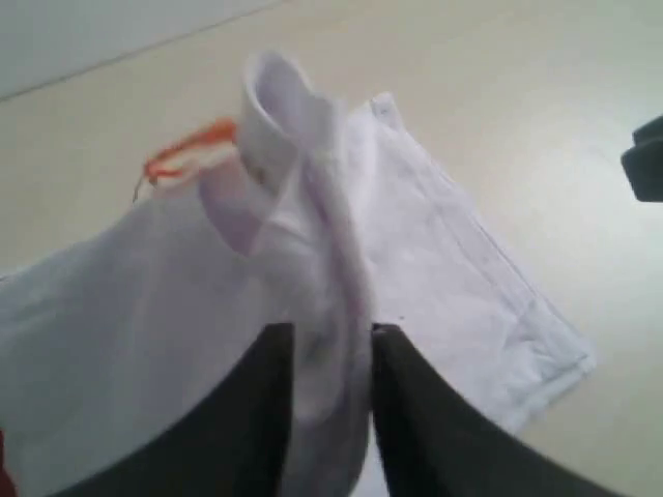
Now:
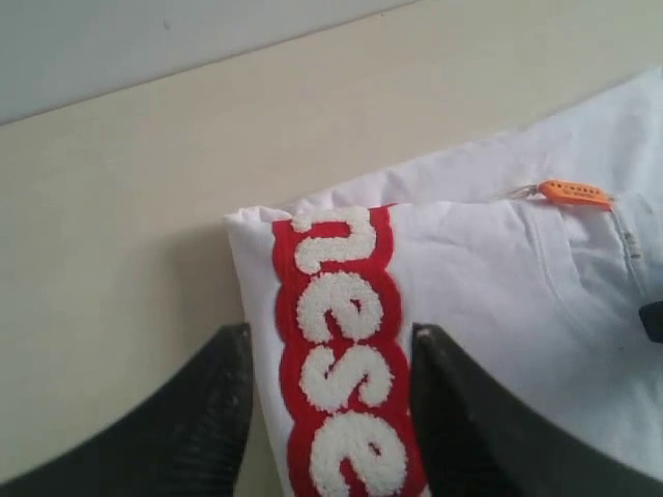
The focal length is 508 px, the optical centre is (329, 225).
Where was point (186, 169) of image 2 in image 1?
out of view
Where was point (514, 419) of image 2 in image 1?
on the gripper
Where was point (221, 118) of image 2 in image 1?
out of view
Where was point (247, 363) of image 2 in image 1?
on the gripper
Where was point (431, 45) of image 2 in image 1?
[125, 131]
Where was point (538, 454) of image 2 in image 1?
on the gripper
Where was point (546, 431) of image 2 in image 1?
on the gripper
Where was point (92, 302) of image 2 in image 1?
out of view
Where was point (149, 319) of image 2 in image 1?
out of view
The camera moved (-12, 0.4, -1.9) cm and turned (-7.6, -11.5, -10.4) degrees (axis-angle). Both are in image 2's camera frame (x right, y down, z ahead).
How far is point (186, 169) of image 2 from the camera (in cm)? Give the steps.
Match in image 1: out of view, so can't triangulate
Depth by eye ≈ 32.1 cm
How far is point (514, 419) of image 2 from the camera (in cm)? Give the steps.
Match in image 1: it moves with the camera, so can't triangulate
Depth by eye ≈ 7.8 cm
